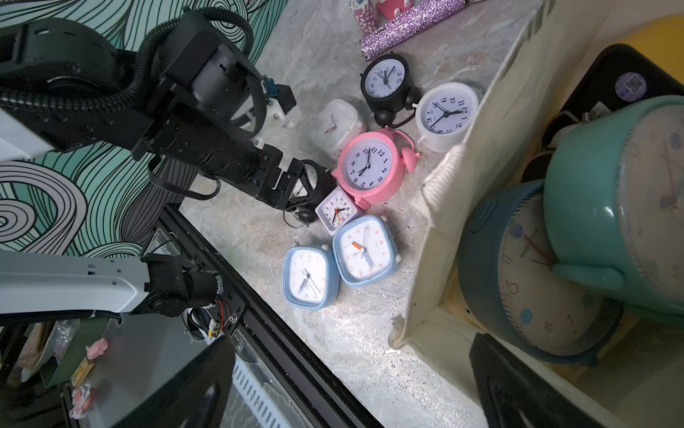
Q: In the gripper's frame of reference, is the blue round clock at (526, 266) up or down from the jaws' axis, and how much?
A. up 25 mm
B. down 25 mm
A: B. down 25 mm
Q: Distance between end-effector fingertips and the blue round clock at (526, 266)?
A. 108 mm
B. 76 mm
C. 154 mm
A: C. 154 mm
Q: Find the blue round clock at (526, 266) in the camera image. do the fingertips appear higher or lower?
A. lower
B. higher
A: A. lower
